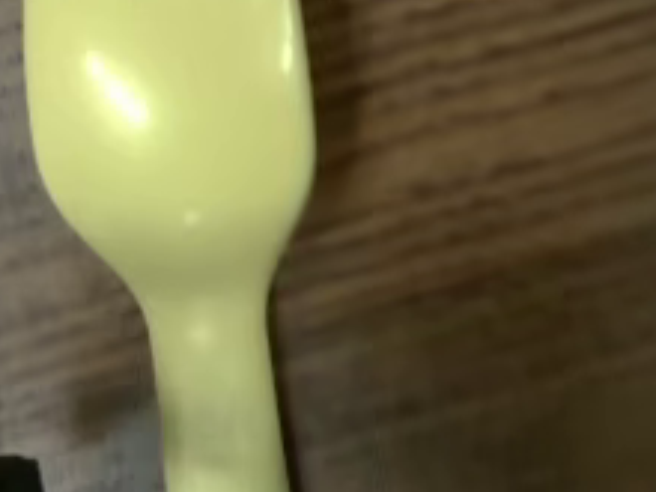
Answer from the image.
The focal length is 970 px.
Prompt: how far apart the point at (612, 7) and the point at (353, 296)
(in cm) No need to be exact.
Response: 4 cm

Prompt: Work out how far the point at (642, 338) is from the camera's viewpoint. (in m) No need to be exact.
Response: 0.11 m

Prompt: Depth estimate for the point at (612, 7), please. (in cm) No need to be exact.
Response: 10 cm

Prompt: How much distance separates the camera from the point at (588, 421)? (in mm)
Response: 114 mm

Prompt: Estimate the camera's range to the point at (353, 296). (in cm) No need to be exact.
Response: 11 cm

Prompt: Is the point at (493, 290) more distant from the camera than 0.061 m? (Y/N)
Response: Y

